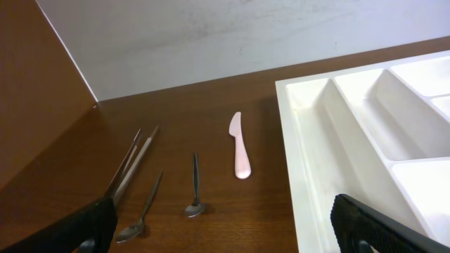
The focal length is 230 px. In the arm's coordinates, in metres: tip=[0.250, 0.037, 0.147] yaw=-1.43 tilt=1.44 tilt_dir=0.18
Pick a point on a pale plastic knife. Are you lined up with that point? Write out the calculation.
Pale plastic knife: at (242, 169)
Where the gripper would land if it went straight down: below the picture
Gap right in the picture ≈ -0.012 m
Gap up in the picture ≈ 0.170 m
Picture right, in the arm's axes = (cos(yaw), sin(yaw)) = (cos(-1.43), sin(-1.43)) = (0.140, -0.990)
Picture up, in the arm's axes = (-sin(yaw), cos(yaw)) = (0.990, 0.140)
Move = gap right · picture right + gap up · picture up = -0.012 · (0.140, -0.990) + 0.170 · (0.990, 0.140) = (0.167, 0.036) m
Target = tip + move = (0.250, 0.037) + (0.167, 0.036) = (0.417, 0.073) m
Distance to move = √(0.167² + 0.036²) = 0.171 m
Lined up (within 0.02 m)? 0.171 ≥ 0.02, so no
